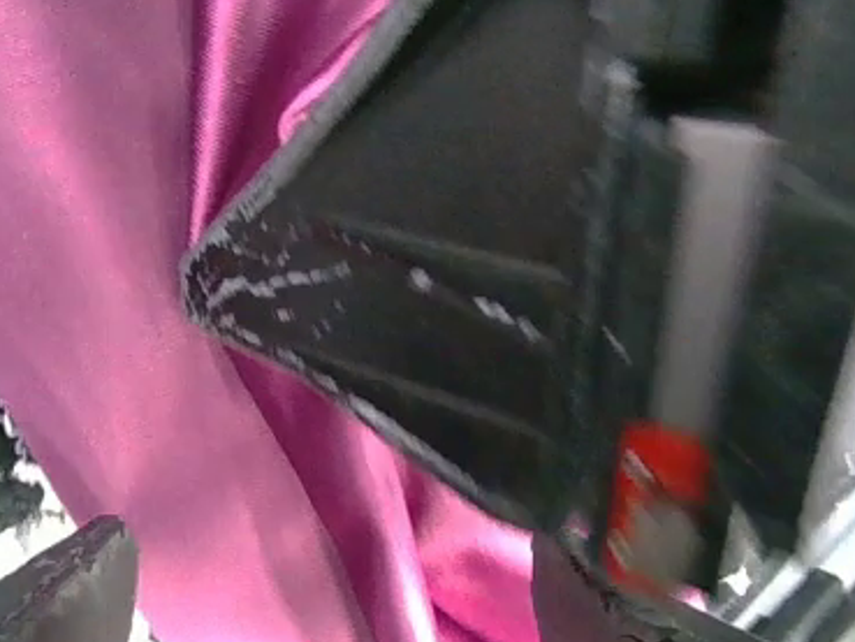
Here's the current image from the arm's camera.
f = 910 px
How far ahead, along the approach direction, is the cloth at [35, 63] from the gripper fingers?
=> About 1.6in.
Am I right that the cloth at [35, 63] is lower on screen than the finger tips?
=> No.
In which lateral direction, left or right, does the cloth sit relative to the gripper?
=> My answer: left.
